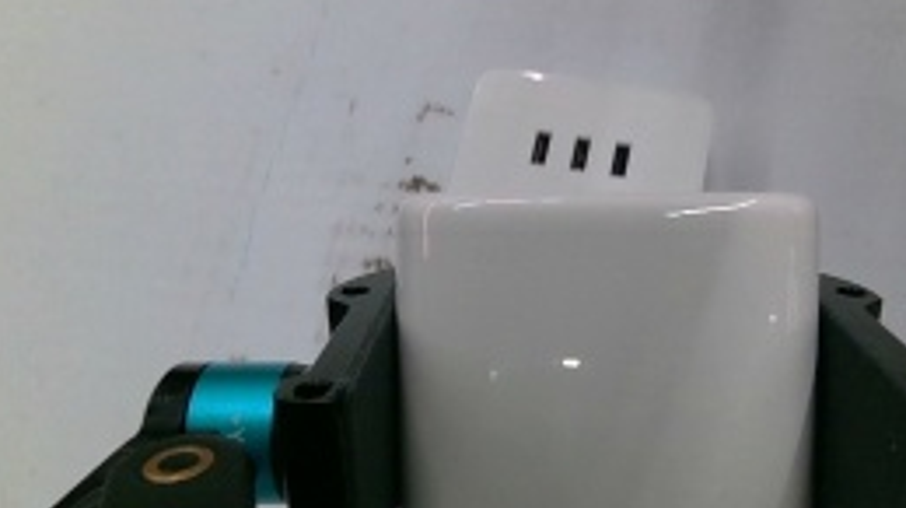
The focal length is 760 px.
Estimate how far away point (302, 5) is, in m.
0.326
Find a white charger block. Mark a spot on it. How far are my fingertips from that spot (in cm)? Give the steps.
Where the fingertips would meet: at (593, 369), depth: about 11.4 cm
White charger block: at (606, 313), depth: about 7.6 cm
Ahead = object depth - fingertip depth = 7.6 - 11.4 = -3.8 cm
Right of the fingertips: about -0.2 cm
Down from the fingertips: about -0.8 cm
Total distance = sqrt(ahead^2 + right^2 + down^2) = sqrt((-3.8)^2 + (-0.2)^2 + (-0.8)^2) = 3.9 cm
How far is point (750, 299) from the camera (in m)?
0.077
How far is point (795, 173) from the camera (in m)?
0.284
